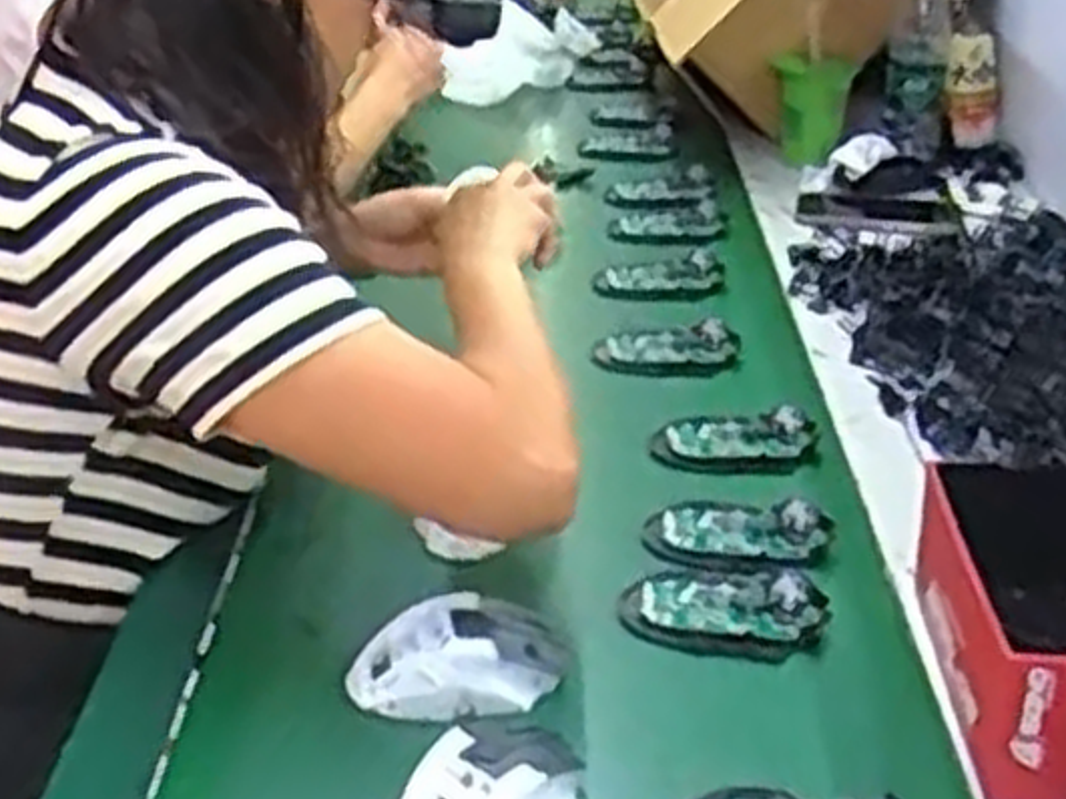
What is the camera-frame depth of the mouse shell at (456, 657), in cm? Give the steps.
Opposite edges: (349, 668), (568, 667)
Physical span parallel to the image plane ~ 12.0 cm
Span in the image = sqrt((568 - 349)**2 + (668 - 667)**2) = 219 px
Focal length ~ 1480 px
Distance from the camera = focal length * physical span / span in the image = 1480 * 12.0 / 219 = 81.1 cm
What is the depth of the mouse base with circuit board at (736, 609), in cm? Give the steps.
Opposite edges: (617, 613), (829, 616)
Physical span parallel to the image plane ~ 12.3 cm
Span in the image = sqrt((829 - 617)**2 + (616 - 613)**2) = 212 px
Distance from the camera = focal length * physical span / span in the image = 1480 * 12.3 / 212 = 85.9 cm
